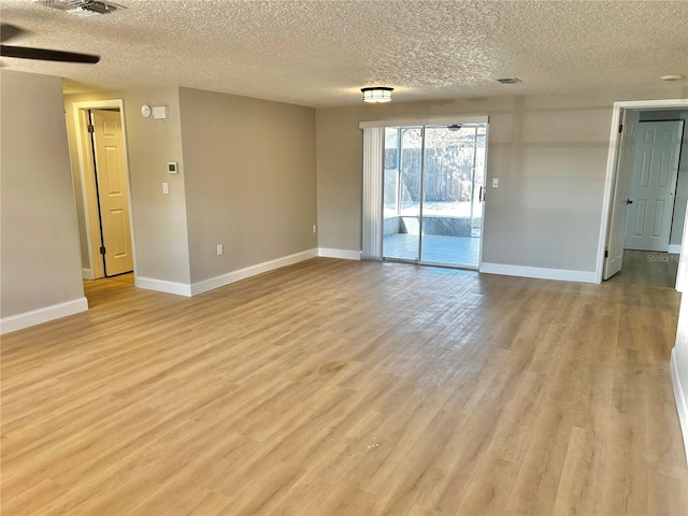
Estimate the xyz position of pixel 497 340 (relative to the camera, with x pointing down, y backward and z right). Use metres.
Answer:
(0.70, -3.95, 1.31)

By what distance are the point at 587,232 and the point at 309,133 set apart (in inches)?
163

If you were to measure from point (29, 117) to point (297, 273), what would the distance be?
11.4 feet

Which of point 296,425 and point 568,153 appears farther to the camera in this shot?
point 568,153

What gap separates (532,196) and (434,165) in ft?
4.86

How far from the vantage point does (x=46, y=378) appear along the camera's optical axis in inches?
129

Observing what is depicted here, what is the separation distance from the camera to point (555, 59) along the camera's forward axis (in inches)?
145

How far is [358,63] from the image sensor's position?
12.4 ft

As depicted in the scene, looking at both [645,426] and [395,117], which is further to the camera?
[395,117]

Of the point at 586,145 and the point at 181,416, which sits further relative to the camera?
the point at 586,145

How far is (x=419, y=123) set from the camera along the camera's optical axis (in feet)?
21.2

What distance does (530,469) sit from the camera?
2.28m

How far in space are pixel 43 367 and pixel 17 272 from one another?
122 cm

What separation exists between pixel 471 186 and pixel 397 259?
1553 mm

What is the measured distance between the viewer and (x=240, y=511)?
2.01 m

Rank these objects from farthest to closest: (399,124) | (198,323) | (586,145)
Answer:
(399,124)
(586,145)
(198,323)

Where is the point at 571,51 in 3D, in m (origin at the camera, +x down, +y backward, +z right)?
(-1.51, -3.39, 1.66)

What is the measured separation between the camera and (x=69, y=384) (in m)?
3.19

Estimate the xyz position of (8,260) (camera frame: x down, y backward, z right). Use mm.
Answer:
(24, -4109, -2980)

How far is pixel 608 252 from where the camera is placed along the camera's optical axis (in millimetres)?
5770

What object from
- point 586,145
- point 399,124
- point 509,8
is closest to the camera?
point 509,8

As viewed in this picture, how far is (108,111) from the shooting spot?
5828 millimetres

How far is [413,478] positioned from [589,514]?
2.49 ft
